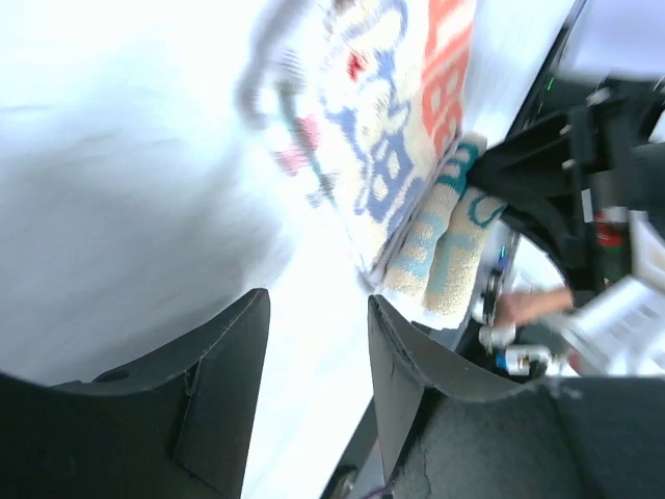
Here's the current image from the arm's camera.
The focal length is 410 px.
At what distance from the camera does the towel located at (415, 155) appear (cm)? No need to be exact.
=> 25 centimeters
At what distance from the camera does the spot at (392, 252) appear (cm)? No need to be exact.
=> 27 centimeters
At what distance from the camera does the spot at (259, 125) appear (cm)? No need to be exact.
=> 13 centimeters
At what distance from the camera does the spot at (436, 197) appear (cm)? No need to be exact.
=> 27 centimeters
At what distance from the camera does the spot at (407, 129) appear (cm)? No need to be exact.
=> 23 centimeters
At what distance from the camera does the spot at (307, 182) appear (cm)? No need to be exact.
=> 17 centimeters
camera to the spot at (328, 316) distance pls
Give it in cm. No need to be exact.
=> 24 centimeters
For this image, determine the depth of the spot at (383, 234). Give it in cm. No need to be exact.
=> 25 centimeters
